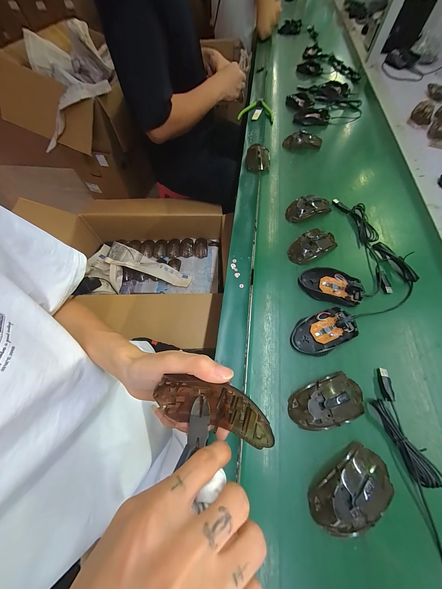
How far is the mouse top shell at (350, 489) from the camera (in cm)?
24.4
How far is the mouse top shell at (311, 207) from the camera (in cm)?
45.6
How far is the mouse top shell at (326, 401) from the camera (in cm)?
28.7
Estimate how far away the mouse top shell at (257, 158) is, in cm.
54.6
